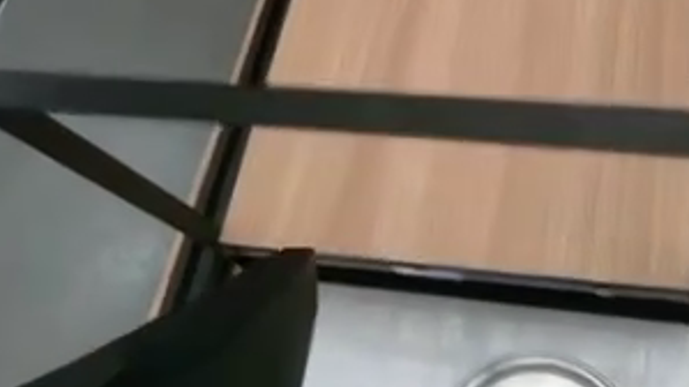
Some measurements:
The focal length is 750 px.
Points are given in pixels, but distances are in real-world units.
Going straight from the spot at pixel [625, 351] to the spot at pixel [197, 374] covers 261 millimetres.
The distance from the spot at pixel [277, 321] to the spot at pixel [600, 346] is 242 millimetres.
The spot at pixel [455, 254] lies at a distance from the spot at pixel [508, 10] of about 114 millimetres.
Along the camera's viewing axis, the spot at pixel [455, 254] is 288 millimetres out.
The spot at pixel [508, 10] is at a depth of 322 millimetres.
Seen from the camera, the spot at pixel [197, 374] lies at a depth of 76 millimetres.
From the viewpoint of this photo, the spot at pixel [625, 351] is 297 millimetres away.
Of the spot at pixel [111, 100] and the spot at pixel [277, 321], the one farther from the camera is the spot at pixel [111, 100].
